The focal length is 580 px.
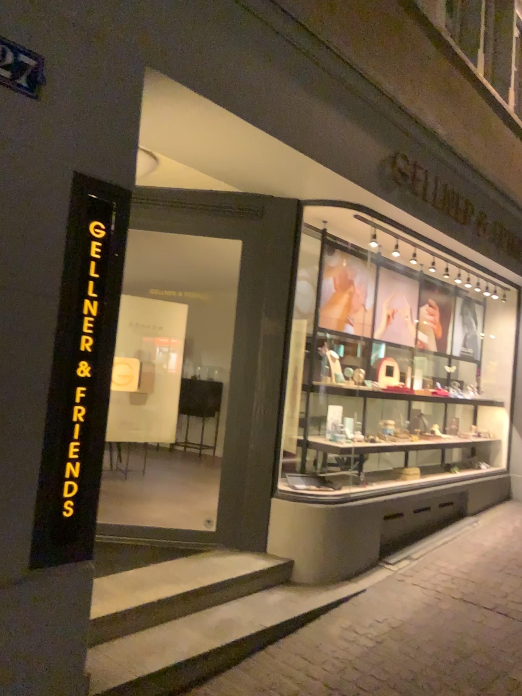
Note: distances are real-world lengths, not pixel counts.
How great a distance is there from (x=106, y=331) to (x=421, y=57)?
333 cm

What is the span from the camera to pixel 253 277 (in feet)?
12.9

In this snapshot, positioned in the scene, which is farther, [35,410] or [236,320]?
[236,320]

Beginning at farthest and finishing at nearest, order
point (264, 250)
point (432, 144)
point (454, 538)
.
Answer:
point (454, 538) > point (432, 144) > point (264, 250)

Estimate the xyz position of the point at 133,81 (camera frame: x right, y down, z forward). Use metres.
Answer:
(-0.50, -1.02, 2.30)

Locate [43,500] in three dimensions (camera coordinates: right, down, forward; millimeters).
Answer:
(-769, 567, 2070)

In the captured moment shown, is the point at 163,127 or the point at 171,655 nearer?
the point at 171,655

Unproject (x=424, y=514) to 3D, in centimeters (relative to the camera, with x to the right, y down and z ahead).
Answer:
(134, 141, 476)

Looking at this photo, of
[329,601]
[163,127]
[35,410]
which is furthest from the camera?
[329,601]

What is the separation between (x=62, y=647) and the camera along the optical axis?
83.3 inches

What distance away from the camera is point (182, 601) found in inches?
120

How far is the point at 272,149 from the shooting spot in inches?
121

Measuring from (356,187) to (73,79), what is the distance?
1.95 meters

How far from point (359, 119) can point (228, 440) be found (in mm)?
2170

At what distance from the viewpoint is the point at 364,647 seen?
3.00m

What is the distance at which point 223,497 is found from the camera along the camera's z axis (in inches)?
150

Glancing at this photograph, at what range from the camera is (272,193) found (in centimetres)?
378

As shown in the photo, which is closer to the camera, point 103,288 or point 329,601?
point 103,288

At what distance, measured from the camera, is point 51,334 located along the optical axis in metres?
2.07

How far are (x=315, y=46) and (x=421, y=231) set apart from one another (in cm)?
168

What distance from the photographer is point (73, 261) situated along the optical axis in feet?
6.97

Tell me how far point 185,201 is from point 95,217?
5.61ft

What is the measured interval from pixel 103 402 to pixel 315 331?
2248 mm
